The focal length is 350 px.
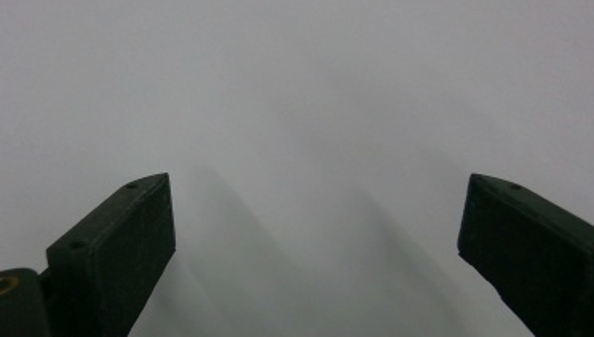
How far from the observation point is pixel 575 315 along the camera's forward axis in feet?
0.212

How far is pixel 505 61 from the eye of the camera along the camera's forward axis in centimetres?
17.0

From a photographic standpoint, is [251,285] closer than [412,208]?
Yes

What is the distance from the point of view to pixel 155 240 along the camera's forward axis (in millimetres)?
81

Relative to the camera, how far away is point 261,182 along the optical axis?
123mm

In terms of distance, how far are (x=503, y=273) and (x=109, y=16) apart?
0.165 meters

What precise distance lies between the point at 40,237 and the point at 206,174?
53 millimetres

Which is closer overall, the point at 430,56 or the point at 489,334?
the point at 489,334

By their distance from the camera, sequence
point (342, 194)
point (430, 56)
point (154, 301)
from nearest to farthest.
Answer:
point (154, 301), point (342, 194), point (430, 56)

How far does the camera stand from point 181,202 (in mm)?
115

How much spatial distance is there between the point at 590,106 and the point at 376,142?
0.370ft

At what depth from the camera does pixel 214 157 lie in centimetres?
12.3

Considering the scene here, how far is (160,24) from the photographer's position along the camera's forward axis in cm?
14.4

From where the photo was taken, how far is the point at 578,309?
6.4 cm

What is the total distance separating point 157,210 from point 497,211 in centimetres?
8.0

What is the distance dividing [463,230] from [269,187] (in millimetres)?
62

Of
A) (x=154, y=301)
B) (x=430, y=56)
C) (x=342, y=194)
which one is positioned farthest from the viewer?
(x=430, y=56)

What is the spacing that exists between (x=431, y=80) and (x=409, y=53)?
17 mm

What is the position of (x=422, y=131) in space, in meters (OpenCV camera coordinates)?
(0.051, -0.015, 0.144)

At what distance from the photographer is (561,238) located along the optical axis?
0.219 ft

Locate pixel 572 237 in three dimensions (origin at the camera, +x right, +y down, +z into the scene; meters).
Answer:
(0.051, 0.013, 0.065)

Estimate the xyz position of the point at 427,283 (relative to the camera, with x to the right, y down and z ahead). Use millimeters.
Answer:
(44, 39, 118)

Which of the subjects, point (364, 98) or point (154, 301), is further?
point (364, 98)
